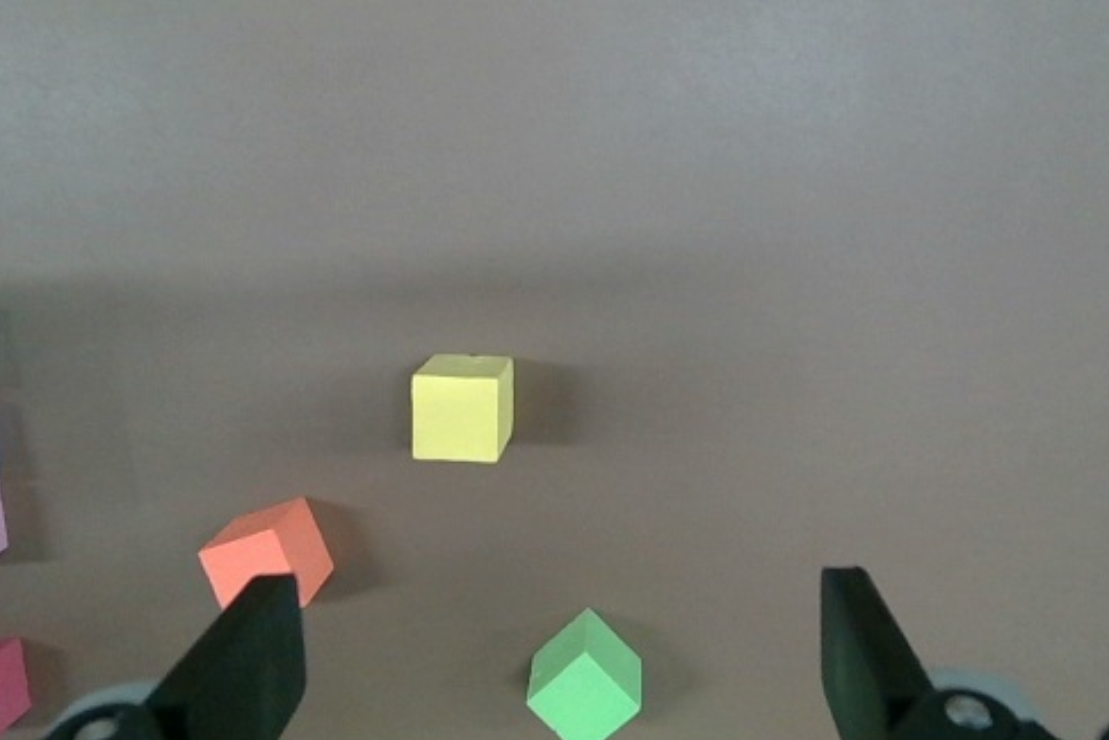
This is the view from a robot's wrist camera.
the green cube est. width:
8 cm
the green cube at x=583, y=672 distance from the yellow block at x=462, y=391:
22 cm
depth reading for the yellow block:
59 cm
